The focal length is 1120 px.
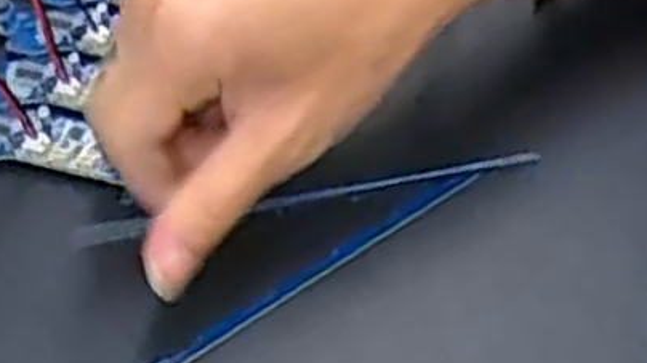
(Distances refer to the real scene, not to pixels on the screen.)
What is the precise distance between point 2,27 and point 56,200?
0.08 meters

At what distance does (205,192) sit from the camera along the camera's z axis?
0.32 meters

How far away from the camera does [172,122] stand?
0.32 metres

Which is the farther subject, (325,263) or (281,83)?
(325,263)

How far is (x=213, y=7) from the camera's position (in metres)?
0.30

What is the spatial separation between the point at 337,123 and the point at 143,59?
0.06m

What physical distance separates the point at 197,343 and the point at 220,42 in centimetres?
9.7

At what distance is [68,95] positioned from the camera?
39.4cm

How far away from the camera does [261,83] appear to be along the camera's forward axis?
1.031 ft

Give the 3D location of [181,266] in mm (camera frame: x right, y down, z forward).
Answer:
(-40, 24, 318)

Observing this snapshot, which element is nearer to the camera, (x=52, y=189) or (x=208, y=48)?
(x=208, y=48)

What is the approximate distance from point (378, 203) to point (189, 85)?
0.300 ft

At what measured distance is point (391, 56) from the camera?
326 millimetres

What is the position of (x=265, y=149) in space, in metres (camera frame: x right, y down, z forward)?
(-0.017, -0.009, 0.321)

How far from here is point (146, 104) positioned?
31.6 cm

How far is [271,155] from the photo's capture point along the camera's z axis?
32.3 centimetres

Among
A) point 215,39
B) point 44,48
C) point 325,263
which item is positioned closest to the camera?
point 215,39

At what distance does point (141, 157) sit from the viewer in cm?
32.6

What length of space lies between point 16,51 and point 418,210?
0.523 feet

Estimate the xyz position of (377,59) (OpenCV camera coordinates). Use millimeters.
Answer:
(16, -35, 325)

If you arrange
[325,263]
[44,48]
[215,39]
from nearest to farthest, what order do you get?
[215,39] → [325,263] → [44,48]

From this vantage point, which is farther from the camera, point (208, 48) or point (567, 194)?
point (567, 194)
